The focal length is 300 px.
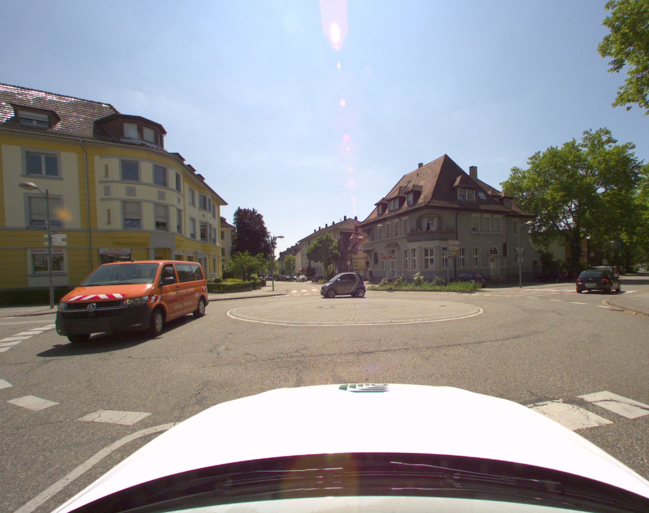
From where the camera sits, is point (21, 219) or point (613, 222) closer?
point (21, 219)

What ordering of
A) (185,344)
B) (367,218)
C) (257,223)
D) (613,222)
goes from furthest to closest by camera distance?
(257,223) > (367,218) > (613,222) > (185,344)

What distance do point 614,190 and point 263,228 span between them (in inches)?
2084

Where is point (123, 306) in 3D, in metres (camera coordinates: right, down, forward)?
(-4.46, 1.14, 7.38)

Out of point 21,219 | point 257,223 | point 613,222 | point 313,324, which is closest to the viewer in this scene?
point 313,324

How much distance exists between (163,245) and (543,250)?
171 ft

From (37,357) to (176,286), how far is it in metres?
3.14

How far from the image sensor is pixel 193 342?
6954mm

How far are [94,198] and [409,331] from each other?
85.2 feet

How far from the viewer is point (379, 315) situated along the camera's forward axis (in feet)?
30.3

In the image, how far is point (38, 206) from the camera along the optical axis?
76.2 ft

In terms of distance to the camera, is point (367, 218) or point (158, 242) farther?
point (367, 218)

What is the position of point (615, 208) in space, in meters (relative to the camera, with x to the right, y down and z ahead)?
(34.27, -5.64, 31.91)

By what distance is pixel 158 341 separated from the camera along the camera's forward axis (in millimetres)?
7350

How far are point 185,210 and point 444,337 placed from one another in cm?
3019

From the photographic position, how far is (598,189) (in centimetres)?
3723

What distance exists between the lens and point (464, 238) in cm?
3182

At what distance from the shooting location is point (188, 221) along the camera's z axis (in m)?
31.8

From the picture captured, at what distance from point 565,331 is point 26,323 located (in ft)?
55.5

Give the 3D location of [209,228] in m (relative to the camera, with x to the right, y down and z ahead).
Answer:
(-13.16, -3.13, 37.40)

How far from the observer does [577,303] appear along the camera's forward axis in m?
11.7

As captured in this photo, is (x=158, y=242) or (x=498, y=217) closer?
(x=158, y=242)

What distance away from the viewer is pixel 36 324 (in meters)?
11.3
